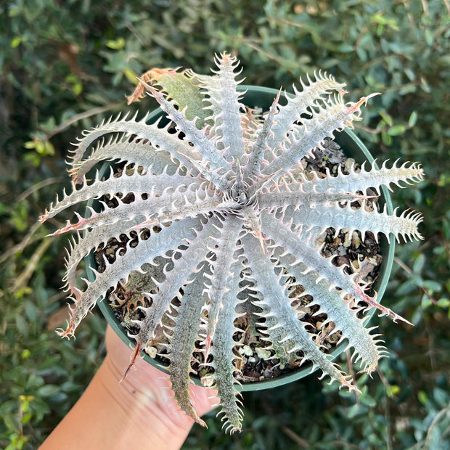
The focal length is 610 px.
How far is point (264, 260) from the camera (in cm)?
26.2
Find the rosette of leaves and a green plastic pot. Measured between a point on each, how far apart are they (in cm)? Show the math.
Rosette of leaves: pixel (230, 225), depth ≈ 26.3 cm
Green plastic pot: pixel (386, 247), depth ≈ 30.3 cm
Gap in the image plane ≈ 7.9 cm
Depth gap = 30.3 − 26.3 = 4.0 cm
Total distance = √(gap in the image plane² + depth gap²) = √(7.9² + 4.0²) = 8.9 cm
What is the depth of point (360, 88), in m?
0.36
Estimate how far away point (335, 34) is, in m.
0.36
